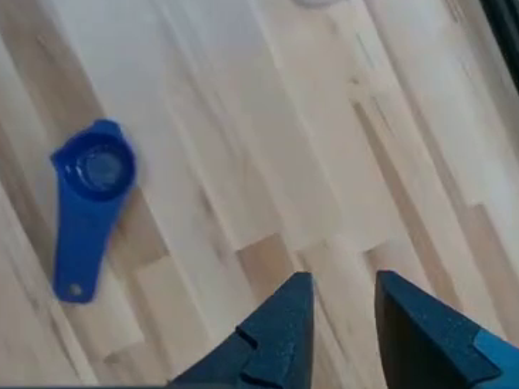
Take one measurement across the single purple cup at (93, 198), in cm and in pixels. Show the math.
Real span ≈ 12.2 cm
Edges: (93, 124), (95, 293)
Apparent span = sqrt((95 - 93)^2 + (293 - 124)^2) = 169 px
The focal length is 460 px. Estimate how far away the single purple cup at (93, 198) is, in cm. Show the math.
Distance = focal length * real span / apparent span = 460 * 12.2 / 169 = 33.2 cm
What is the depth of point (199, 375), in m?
0.060
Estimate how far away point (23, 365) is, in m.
0.336
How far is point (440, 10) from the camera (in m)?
0.386
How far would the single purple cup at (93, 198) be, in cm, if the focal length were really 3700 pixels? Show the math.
Distance = focal length * real span / apparent span = 3700 * 12.2 / 169 = 267.1 cm
